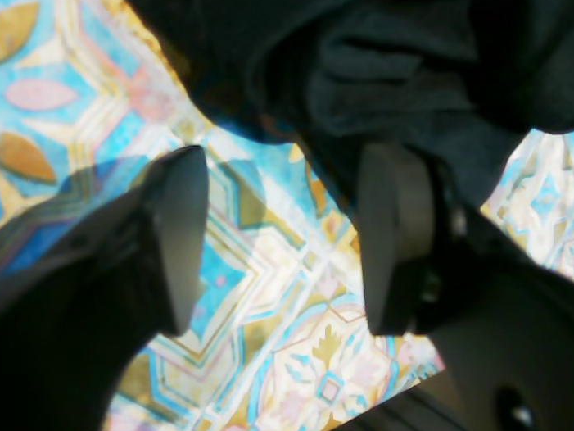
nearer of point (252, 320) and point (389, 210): point (389, 210)
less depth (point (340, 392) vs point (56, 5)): point (56, 5)
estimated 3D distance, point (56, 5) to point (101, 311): 9cm
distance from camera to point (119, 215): 9cm
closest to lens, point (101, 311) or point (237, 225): point (101, 311)
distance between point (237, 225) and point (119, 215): 8cm
